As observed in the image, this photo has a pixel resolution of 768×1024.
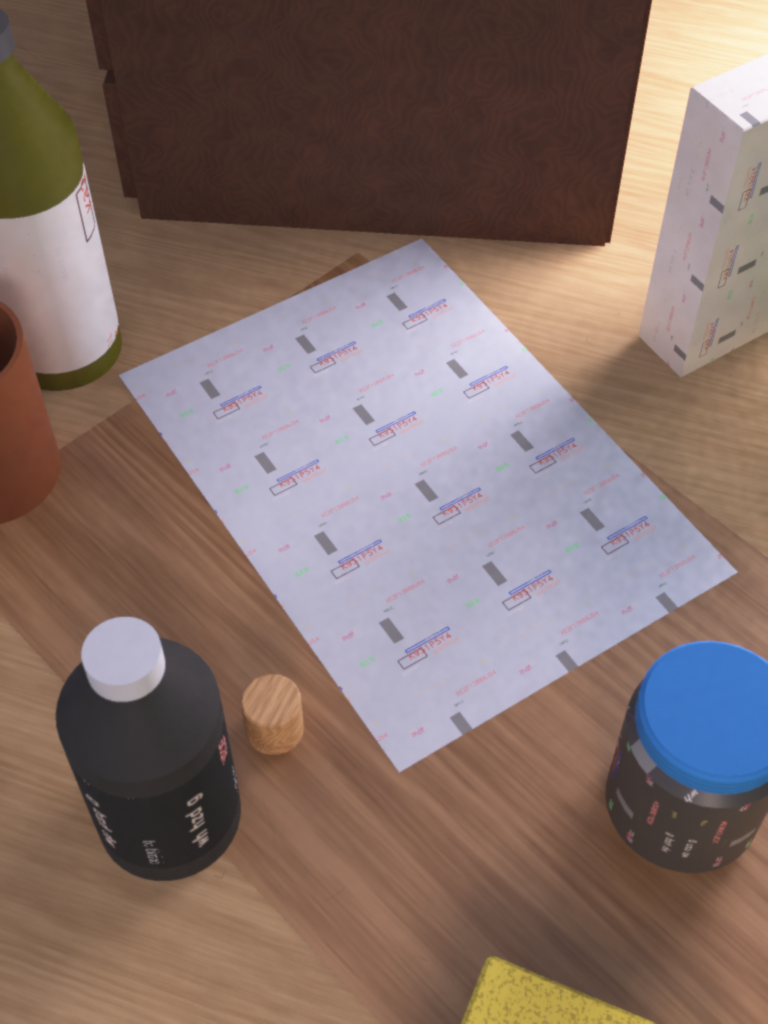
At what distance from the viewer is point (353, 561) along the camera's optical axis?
73.9 cm

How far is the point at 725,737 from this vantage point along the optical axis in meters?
0.57

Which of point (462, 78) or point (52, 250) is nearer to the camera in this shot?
point (52, 250)

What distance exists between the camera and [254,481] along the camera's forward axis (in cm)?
77.0

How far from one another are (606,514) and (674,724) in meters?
0.20

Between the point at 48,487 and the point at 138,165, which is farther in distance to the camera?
the point at 138,165

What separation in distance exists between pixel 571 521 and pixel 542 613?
6.1cm

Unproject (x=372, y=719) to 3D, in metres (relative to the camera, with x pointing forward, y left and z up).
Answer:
(0.684, 0.006, -0.101)

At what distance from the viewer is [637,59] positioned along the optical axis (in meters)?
0.77

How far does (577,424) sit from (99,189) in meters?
0.35

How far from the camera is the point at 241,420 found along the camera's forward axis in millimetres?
795

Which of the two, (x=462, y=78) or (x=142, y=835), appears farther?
(x=462, y=78)

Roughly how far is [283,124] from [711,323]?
0.27m

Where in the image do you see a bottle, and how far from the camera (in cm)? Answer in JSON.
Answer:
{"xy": [150, 751], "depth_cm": 55.0}

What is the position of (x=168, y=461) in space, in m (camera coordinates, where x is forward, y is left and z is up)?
(0.778, 0.119, 0.028)

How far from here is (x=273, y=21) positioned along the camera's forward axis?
768 millimetres

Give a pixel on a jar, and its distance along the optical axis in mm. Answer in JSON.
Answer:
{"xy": [693, 758], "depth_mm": 567}

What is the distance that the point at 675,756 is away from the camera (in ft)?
1.86

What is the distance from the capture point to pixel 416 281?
0.86 metres
